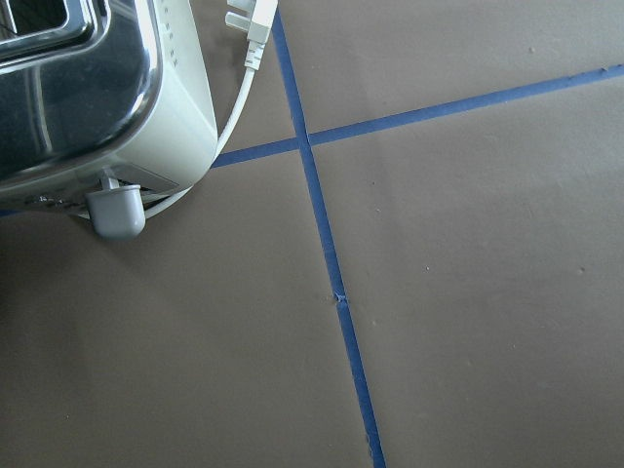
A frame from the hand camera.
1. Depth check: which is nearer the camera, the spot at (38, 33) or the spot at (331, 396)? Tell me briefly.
The spot at (38, 33) is closer to the camera.
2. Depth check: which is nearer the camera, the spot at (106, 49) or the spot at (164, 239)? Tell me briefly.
The spot at (106, 49) is closer to the camera.
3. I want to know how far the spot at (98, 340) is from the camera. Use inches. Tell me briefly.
The camera is 14.3 in from the spot at (98, 340).
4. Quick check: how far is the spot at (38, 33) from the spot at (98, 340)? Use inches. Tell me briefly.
~9.9 in
